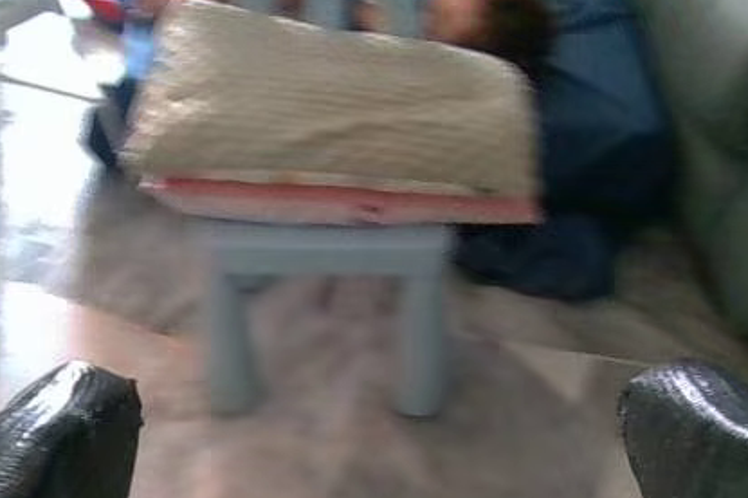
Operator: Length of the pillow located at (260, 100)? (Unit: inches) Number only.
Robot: 16.4
